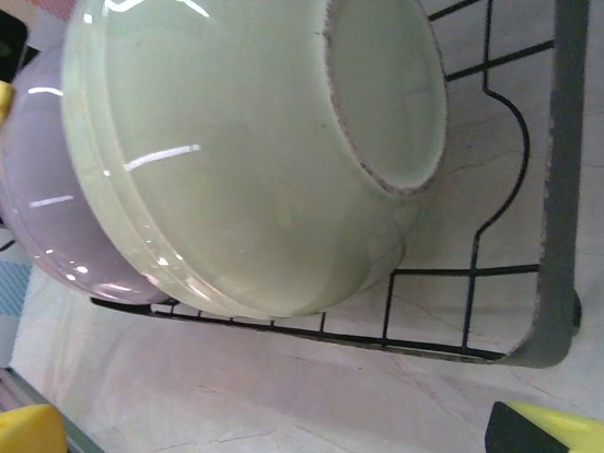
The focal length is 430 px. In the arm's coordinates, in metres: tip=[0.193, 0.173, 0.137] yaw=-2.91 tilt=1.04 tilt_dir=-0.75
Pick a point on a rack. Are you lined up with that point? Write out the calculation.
Rack: pixel (544, 345)
Spot straight below the gripper: (486, 419)
Offset right in the picture ≈ 0.027 m
Offset up in the picture ≈ 0.028 m
Picture right, in the arm's axes = (cos(yaw), sin(yaw)) = (cos(-2.91), sin(-2.91)) = (-0.973, -0.230)
Picture up, in the arm's axes = (-sin(yaw), cos(yaw)) = (0.230, -0.973)
Move = offset right * picture right + offset up * picture up = 0.027 * (-0.973, -0.230) + 0.028 * (0.230, -0.973) = (-0.020, -0.033) m
Goal = tip + move = (0.193, 0.173) + (-0.020, -0.033) = (0.173, 0.140) m
Length of the move = sqrt((-0.020)^2 + (-0.033)^2) = 0.039 m
Lined up (within 0.02 m)? 0.039 >= 0.02, so no
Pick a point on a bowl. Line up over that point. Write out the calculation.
Bowl: pixel (255, 141)
Spot straight below the gripper: (486, 419)
Offset right in the picture ≈ -0.002 m
Offset up in the picture ≈ 0.072 m
Picture right, in the arm's axes = (cos(yaw), sin(yaw)) = (cos(-2.91), sin(-2.91)) = (-0.973, -0.230)
Picture up, in the arm's axes = (-sin(yaw), cos(yaw)) = (0.230, -0.973)
Move = offset right * picture right + offset up * picture up = -0.002 * (-0.973, -0.230) + 0.072 * (0.230, -0.973) = (0.019, -0.070) m
Goal = tip + move = (0.193, 0.173) + (0.019, -0.070) = (0.212, 0.103) m
Length of the move = sqrt(0.019^2 + (-0.070)^2) = 0.073 m
Lined up before moving (within 0.02 m)? 0.073 >= 0.02, so no
